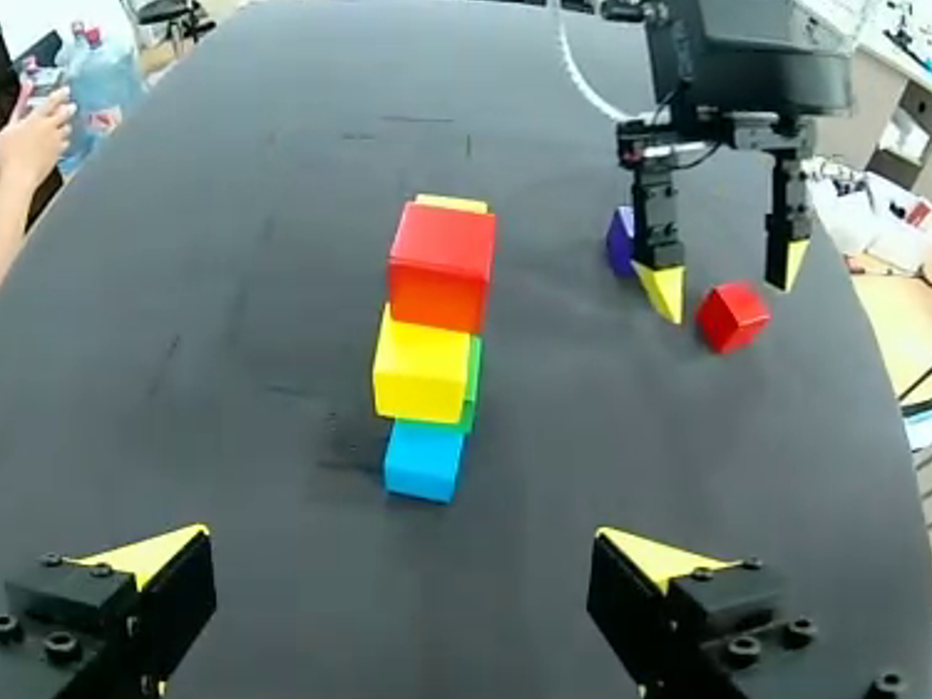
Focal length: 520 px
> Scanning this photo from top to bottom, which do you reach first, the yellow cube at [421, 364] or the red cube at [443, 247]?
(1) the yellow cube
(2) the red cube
2
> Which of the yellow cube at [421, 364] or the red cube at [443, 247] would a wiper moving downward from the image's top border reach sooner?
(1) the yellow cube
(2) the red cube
2
